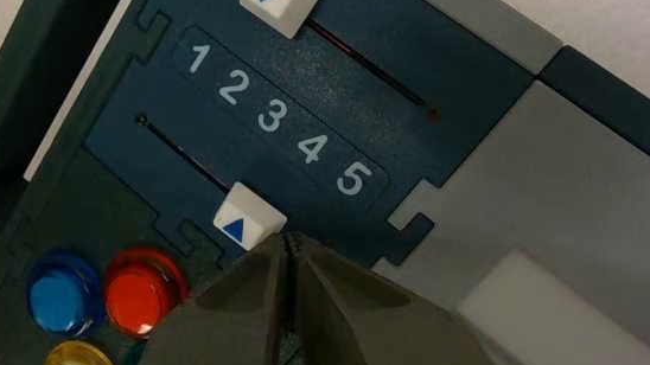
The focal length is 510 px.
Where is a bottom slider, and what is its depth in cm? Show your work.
Location: (247, 217)
Opposite edges: (233, 239), (263, 199)
Span in pixels = sqrt((263 - 233)**2 + (239 - 199)**2) = 50 px
Physical span ~ 1.5 cm
Depth = focal length * physical span / span in pixels = 510 * 1.5 / 50 = 15.3 cm
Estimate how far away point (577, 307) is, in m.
0.132
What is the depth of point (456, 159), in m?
0.136
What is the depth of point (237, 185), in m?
0.153
